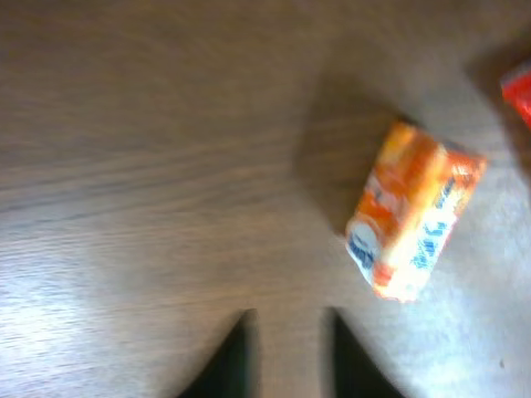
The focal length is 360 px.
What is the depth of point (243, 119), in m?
0.177
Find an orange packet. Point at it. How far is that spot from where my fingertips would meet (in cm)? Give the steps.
Where the fingertips would meet: pixel (289, 326), depth ≈ 9.5 cm
Orange packet: pixel (426, 175), depth ≈ 14.6 cm
Ahead = object depth − fingertip depth = 14.6 − 9.5 = 5.1 cm
Right of the fingertips ≈ 5.5 cm
Down from the fingertips ≈ -4.4 cm
Distance = √(ahead² + right² + down²) = √(5.1² + 5.5² + (-4.4)²) = 8.7 cm
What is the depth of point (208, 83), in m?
0.168
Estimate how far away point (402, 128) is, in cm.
17.5
